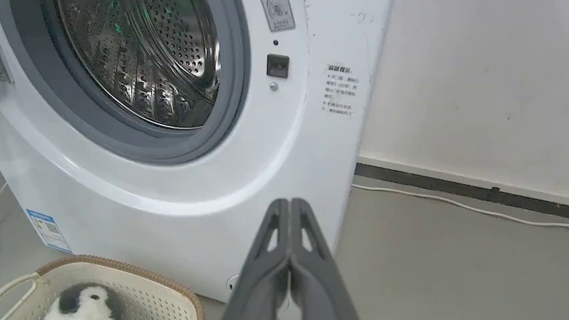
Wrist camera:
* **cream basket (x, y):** (169,306)
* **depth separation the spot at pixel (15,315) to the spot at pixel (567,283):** 0.234 m
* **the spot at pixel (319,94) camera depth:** 0.325 m
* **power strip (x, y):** not visible
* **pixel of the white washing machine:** (177,193)
